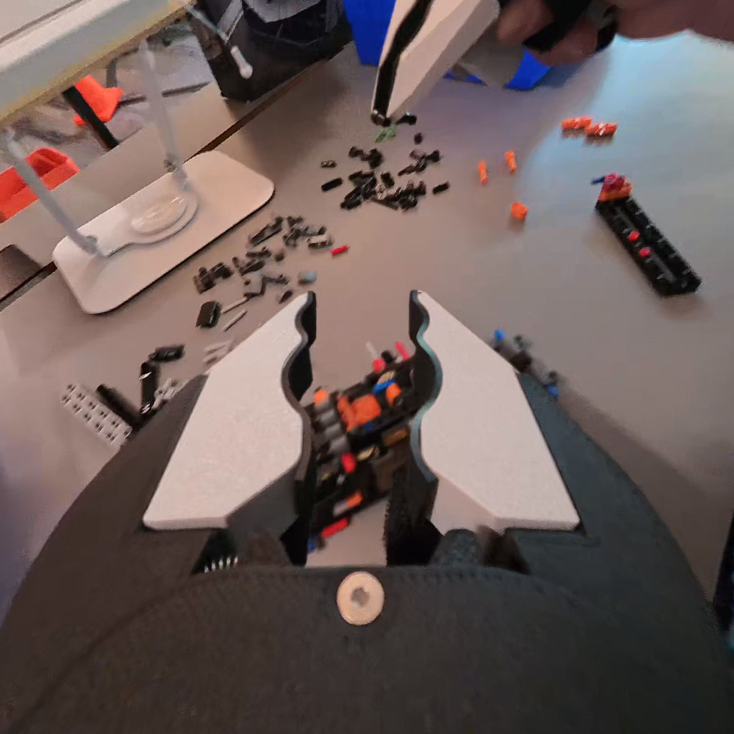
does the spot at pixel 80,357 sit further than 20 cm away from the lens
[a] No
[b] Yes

b

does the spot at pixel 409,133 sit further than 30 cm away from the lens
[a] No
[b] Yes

b

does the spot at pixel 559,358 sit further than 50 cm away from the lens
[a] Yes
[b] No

b

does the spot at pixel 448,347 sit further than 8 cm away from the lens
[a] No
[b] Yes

b

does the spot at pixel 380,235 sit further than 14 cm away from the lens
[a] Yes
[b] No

a

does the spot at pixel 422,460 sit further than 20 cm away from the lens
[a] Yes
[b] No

b

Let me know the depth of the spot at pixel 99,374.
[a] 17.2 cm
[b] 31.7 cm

b

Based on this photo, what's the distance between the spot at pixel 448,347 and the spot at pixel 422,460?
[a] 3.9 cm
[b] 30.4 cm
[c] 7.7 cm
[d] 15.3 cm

a

